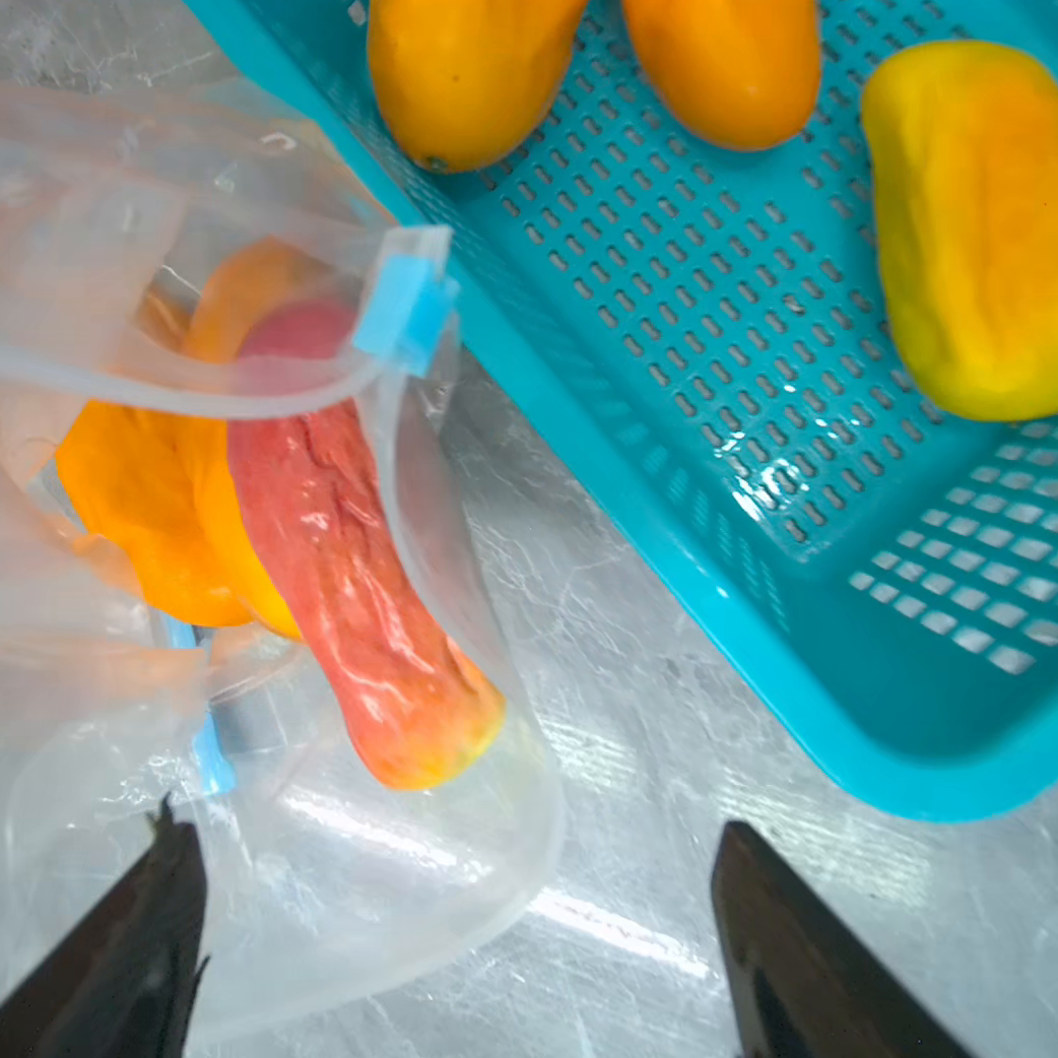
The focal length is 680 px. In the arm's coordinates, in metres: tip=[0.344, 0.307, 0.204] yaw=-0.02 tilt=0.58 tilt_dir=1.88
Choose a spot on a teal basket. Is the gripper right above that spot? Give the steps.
Teal basket: pixel (877, 749)
Spot straight below the gripper: (558, 643)
Gap right in the image ≈ 0.081 m
Gap up in the image ≈ -0.004 m
Image right, in the arm's axes = (cos(yaw), sin(yaw)) = (cos(-0.02), sin(-0.02)) = (1.000, -0.020)
Image up, in the arm's axes = (-sin(yaw), cos(yaw)) = (0.020, 1.000)
Move = gap right × image right + gap up × image up = 0.081 × (1.000, -0.020) + (-0.004) × (0.020, 1.000) = (0.081, -0.006) m
Target = tip + move = (0.344, 0.307) + (0.081, -0.006) = (0.425, 0.301) m
Distance to move = √(0.081² + (-0.006)²) = 0.081 m
Lined up (within 0.02 m)? 0.081 ≥ 0.02, so no
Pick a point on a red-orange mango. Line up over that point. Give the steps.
Red-orange mango: pixel (347, 592)
Spot straight below the gripper: (558, 643)
Gap right in the image ≈ -0.042 m
Gap up in the image ≈ 0.028 m
Image right, in the arm's axes = (cos(yaw), sin(yaw)) = (cos(-0.02), sin(-0.02)) = (1.000, -0.020)
Image up, in the arm's axes = (-sin(yaw), cos(yaw)) = (0.020, 1.000)
Move = gap right × image right + gap up × image up = -0.042 × (1.000, -0.020) + 0.028 × (0.020, 1.000) = (-0.041, 0.029) m
Target = tip + move = (0.344, 0.307) + (-0.041, 0.029) = (0.303, 0.336) m
Distance to move = √((-0.041)² + 0.029²) = 0.050 m
Already lined up (within 0.02 m)? 0.050 ≥ 0.02, so no
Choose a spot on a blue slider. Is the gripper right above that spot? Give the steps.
Blue slider: pixel (407, 311)
Spot straight below the gripper: (558, 643)
Gap right in the image ≈ -0.007 m
Gap up in the image ≈ 0.071 m
Image right, in the arm's axes = (cos(yaw), sin(yaw)) = (cos(-0.02), sin(-0.02)) = (1.000, -0.020)
Image up, in the arm's axes = (-sin(yaw), cos(yaw)) = (0.020, 1.000)
Move = gap right × image right + gap up × image up = -0.007 × (1.000, -0.020) + 0.071 × (0.020, 1.000) = (-0.006, 0.071) m
Target = tip + move = (0.344, 0.307) + (-0.006, 0.071) = (0.338, 0.378) m
Distance to move = √((-0.006)² + 0.071²) = 0.071 m
Lined up (within 0.02 m)? 0.071 ≥ 0.02, so no
